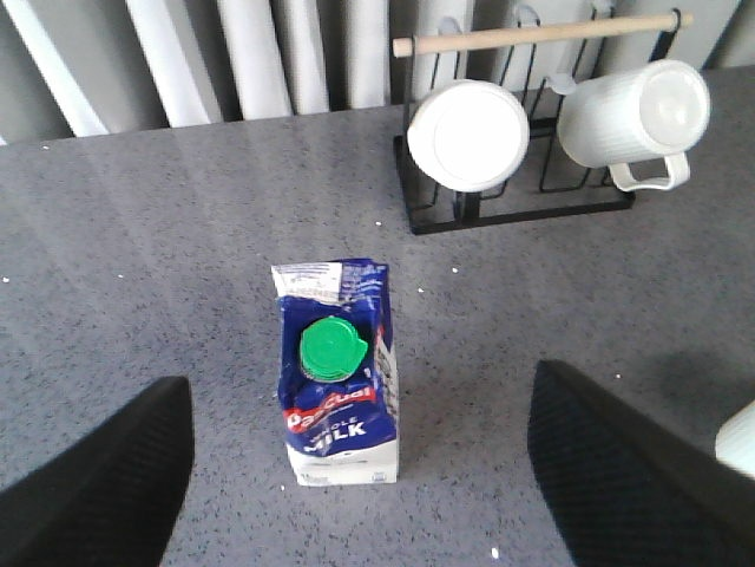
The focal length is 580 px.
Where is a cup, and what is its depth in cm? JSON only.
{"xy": [649, 112], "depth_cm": 46.5}
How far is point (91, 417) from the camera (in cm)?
47.8
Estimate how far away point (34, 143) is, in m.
0.657
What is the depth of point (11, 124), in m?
0.643
